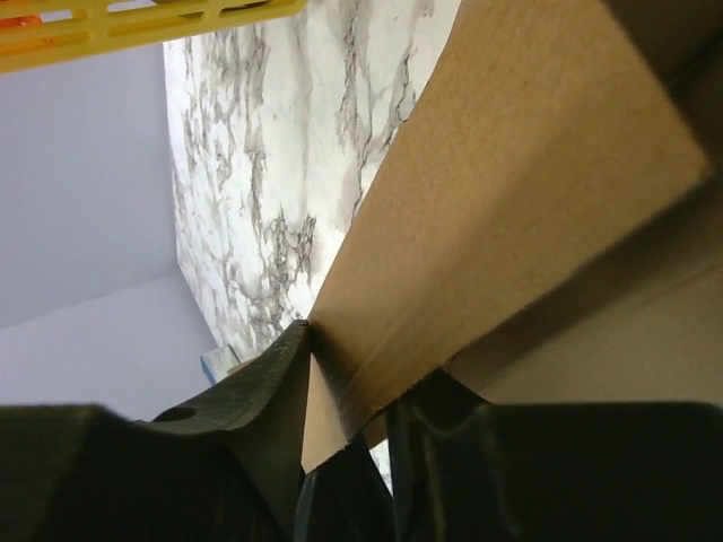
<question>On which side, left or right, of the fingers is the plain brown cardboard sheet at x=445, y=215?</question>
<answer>Right</answer>
